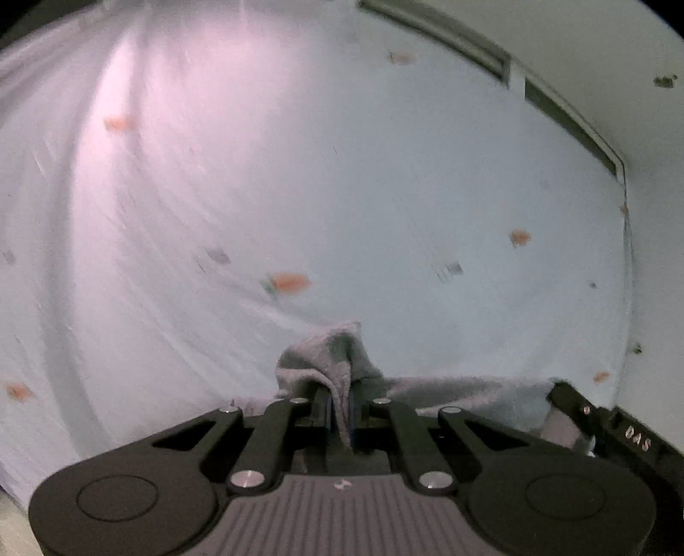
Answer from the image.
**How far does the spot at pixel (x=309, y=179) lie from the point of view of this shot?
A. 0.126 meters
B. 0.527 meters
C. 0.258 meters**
B

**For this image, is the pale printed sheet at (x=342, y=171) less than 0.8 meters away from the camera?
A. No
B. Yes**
B

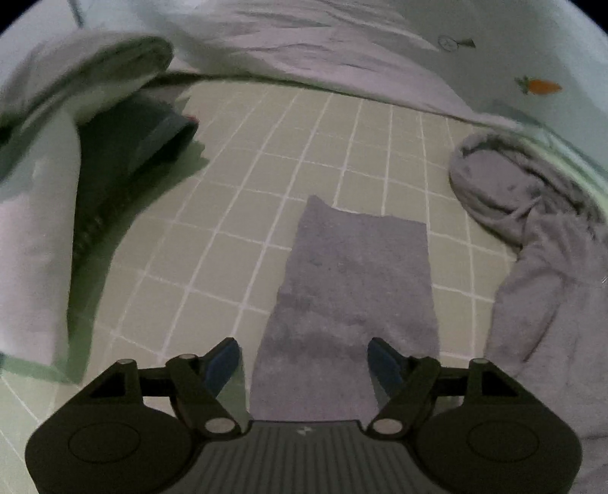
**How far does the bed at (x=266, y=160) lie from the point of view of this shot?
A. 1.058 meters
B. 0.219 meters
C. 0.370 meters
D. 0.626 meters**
B

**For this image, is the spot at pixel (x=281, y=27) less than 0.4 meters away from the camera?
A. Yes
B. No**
A

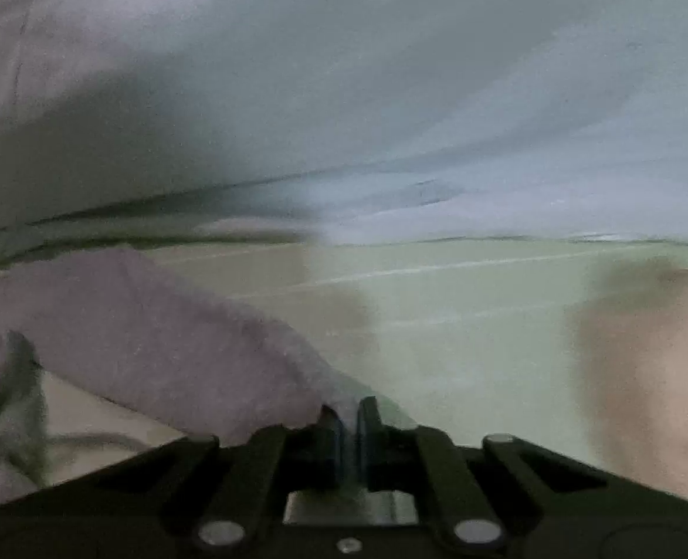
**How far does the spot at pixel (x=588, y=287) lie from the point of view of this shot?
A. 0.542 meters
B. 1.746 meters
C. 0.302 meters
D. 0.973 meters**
C

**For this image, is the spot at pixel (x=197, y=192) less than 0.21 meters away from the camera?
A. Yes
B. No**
B

